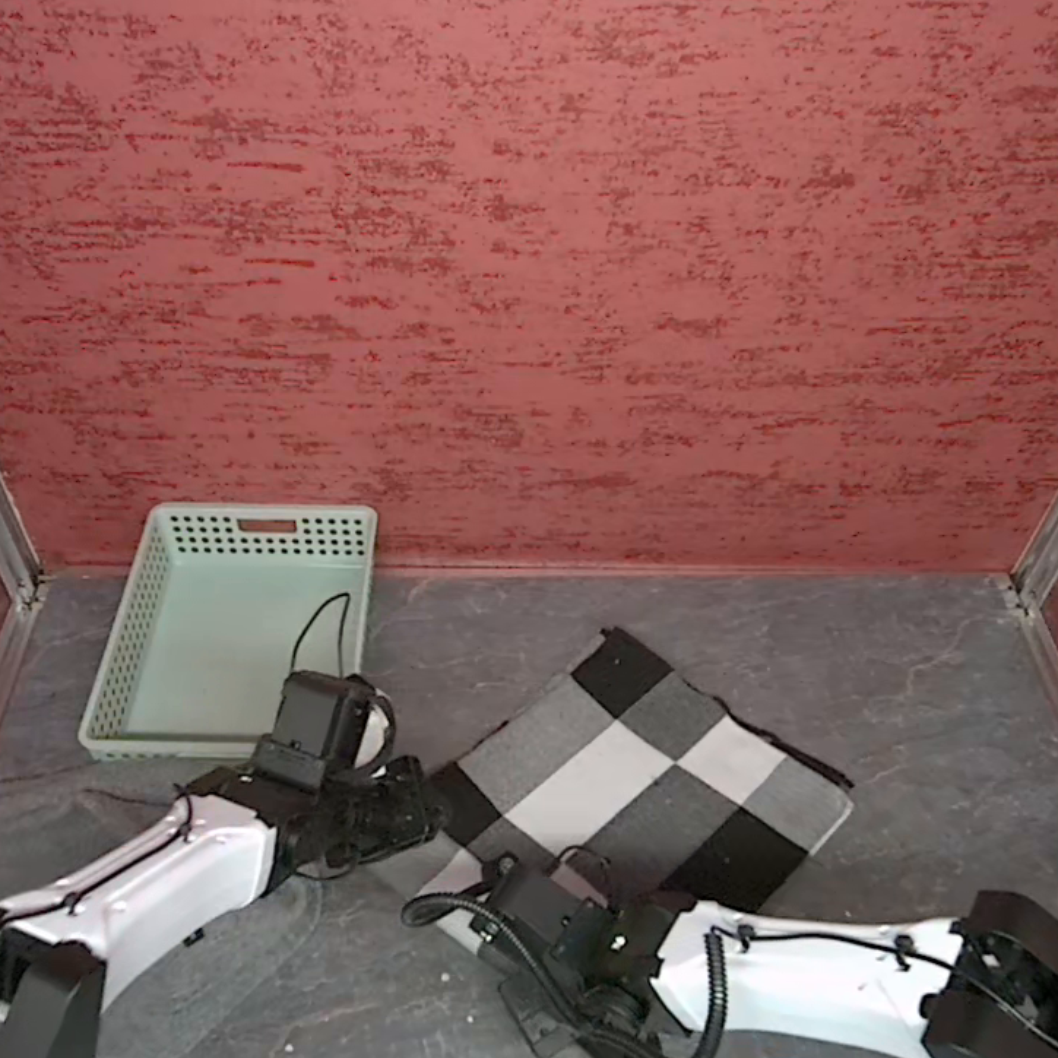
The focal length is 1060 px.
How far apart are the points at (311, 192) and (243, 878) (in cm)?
60.4
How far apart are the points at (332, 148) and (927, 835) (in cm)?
82.8
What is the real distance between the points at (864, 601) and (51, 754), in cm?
90.9
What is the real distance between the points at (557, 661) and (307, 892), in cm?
38.6
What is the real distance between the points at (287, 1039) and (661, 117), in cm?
82.1
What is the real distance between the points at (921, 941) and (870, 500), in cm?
76.7
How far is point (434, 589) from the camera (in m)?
1.229
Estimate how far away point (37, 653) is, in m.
1.170
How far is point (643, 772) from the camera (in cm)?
104.9
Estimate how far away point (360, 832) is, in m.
0.787
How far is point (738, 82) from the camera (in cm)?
83.9
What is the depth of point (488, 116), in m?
0.857
